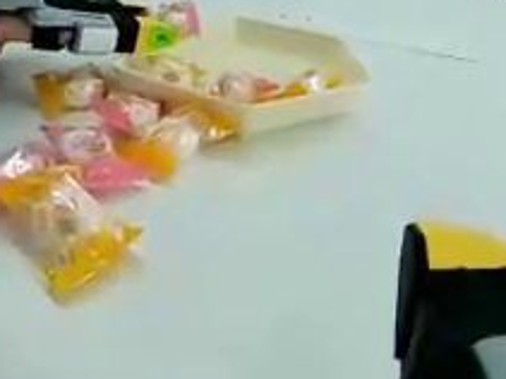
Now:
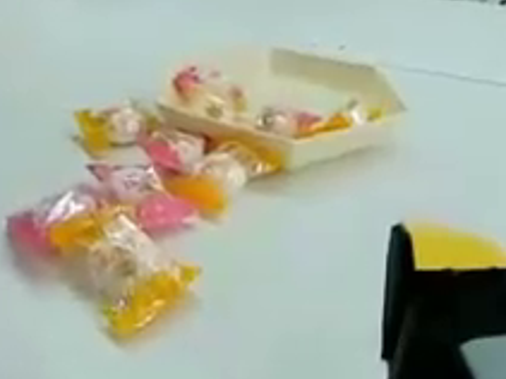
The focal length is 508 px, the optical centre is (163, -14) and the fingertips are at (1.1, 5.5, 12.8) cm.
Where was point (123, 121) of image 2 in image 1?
[81, 85]
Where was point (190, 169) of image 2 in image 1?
[142, 132]
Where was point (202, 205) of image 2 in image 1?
[152, 168]
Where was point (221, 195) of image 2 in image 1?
[173, 159]
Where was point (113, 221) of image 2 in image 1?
[58, 180]
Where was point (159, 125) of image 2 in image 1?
[114, 89]
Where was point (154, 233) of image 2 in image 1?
[99, 193]
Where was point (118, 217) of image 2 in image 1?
[63, 175]
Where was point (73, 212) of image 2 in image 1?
[20, 170]
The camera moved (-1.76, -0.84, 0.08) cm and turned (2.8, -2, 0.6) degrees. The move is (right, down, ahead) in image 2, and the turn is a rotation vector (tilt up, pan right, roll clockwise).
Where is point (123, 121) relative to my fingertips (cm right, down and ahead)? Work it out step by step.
Match in image 1: (81, 85)
Lens distortion: small
Corrected for the turn = (81, 85) rotated by (-2.8, 2, -0.6) degrees = (99, 111)
Parallax in x = 99 − 123 = -24 px
Pixels from centre = 99 − 163 = -64 px
Depth = (focal length × move right − pixels from centre × move ahead) / parallax = (508 × (-1.76) − (-64) × 0.08) / (-24) = (-894.08 − (-5.12)) / (-24) = -888.96 / (-24) = 37.0 cm
Right of the camera ≈ -3.0 cm
Down from the camera ≈ 10.1 cm
Offset = (right, down, depth) − fingertips = (-3.0, 10.1, 37.0) − (1.1, 5.5, 12.8) = (-4.1, 4.6, 24.2) cm
If I closed now, would that point be between the fingertips? no
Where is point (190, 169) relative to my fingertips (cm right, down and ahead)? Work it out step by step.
Match in image 1: (142, 132)
Lens distortion: small
Corrected for the turn = (142, 132) rotated by (-2.8, 2, -0.6) degrees = (161, 159)
Parallax in x = 161 − 190 = -29 px
Pixels from centre = 161 − 163 = -2 px
Depth = (focal length × move right − pixels from centre × move ahead) / parallax = (508 × (-1.76) − (-2) × 0.08) / (-29) = (-894.08 − (-0.16)) / (-29) = -893.92 / (-29) = 30.8 cm
Right of the camera ≈ 1.7 cm
Down from the camera ≈ 11.6 cm
Offset = (right, down, depth) − fingertips = (1.7, 11.6, 30.8) − (1.1, 5.5, 12.8) = (0.6, 6.1, 18.0) cm
If I closed now, would that point be between the fingertips? no
